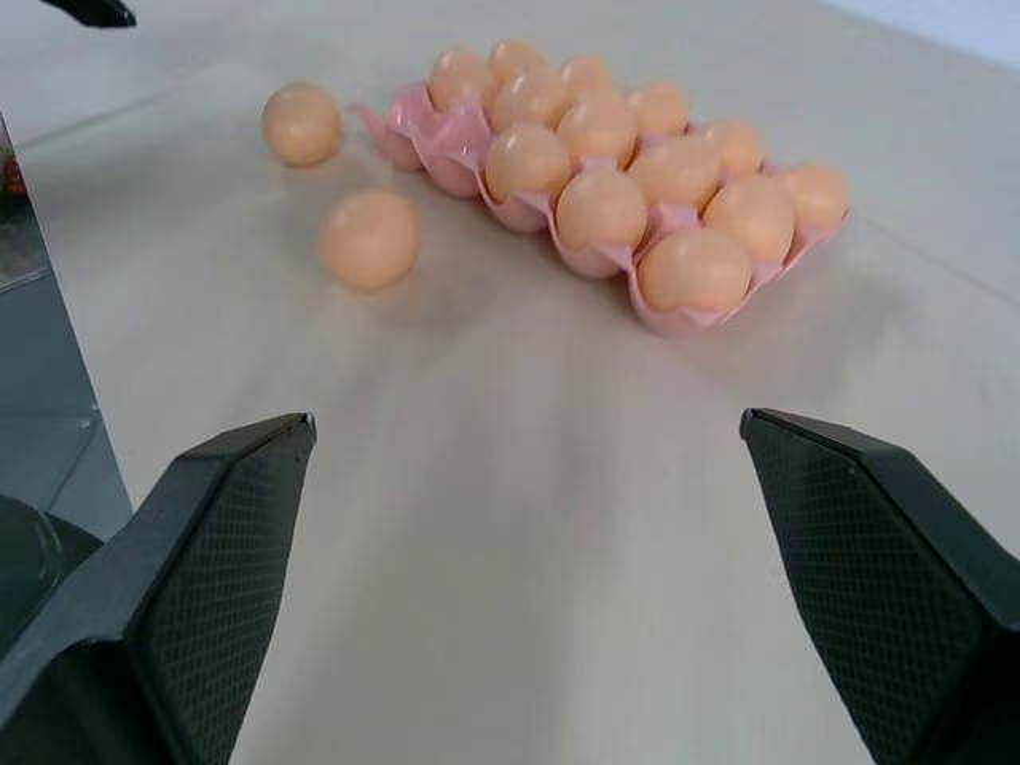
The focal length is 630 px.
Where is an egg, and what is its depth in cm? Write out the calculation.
Position in the image: (298, 115)
Edge pixels: (301, 83), (301, 166)
Apparent size = 166 - 83 = 83 px
Actual size ≈ 4.1 cm
Distance = focal length × actual size / apparent size = 630 × 4.1 / 83 = 31.1 cm
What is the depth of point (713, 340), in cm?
27.6
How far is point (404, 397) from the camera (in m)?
0.24
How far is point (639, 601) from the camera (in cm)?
18.7
